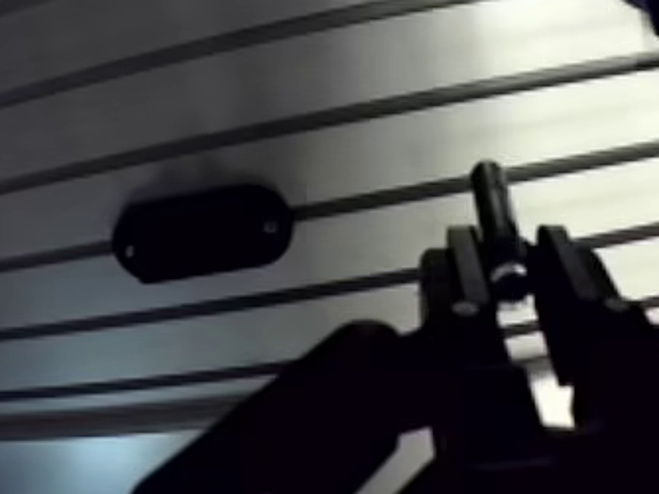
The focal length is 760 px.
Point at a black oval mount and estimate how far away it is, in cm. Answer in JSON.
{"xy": [205, 233], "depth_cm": 39.3}
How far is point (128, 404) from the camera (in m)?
0.47
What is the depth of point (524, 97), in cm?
38.0
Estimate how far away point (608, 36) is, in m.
0.36
